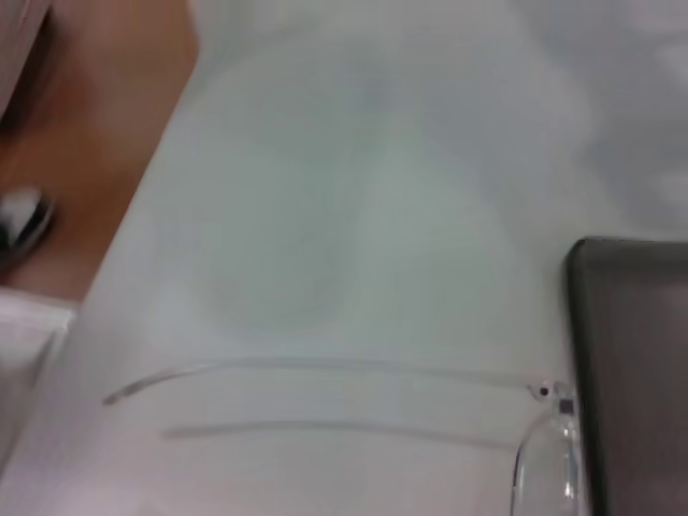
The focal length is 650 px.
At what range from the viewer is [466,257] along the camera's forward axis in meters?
0.307

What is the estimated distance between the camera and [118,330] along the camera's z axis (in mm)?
294

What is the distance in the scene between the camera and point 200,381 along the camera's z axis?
286mm

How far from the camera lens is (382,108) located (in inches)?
13.16

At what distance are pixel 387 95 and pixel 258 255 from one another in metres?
0.108

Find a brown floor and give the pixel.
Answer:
(109, 129)

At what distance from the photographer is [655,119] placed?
333 mm

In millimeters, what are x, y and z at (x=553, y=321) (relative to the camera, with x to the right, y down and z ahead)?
(93, 29, 302)

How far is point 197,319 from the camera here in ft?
0.979

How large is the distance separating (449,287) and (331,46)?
0.149 metres

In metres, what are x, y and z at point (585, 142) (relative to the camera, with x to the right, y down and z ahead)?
(0.116, -0.058, 0.326)

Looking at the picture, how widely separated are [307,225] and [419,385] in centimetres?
9.3

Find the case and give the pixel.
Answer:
[634, 367]

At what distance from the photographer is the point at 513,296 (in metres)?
0.304

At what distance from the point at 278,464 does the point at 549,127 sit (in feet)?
0.683

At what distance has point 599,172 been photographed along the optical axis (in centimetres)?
31.9
